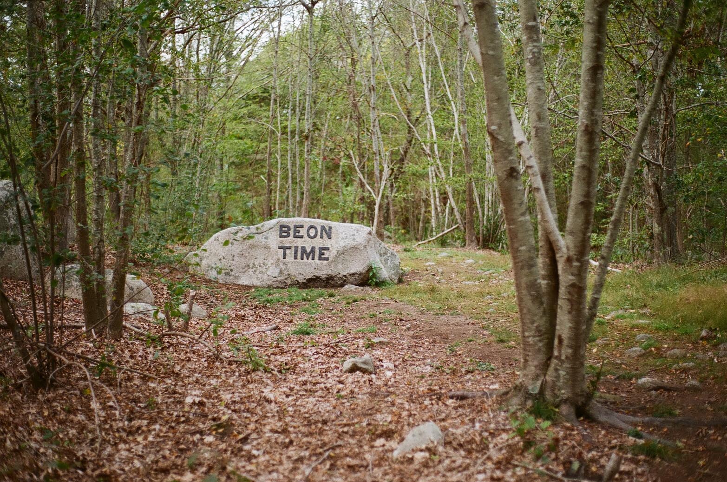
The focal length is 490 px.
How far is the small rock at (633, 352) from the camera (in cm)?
527.0
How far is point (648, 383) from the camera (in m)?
4.281
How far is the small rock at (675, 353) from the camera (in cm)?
502.0
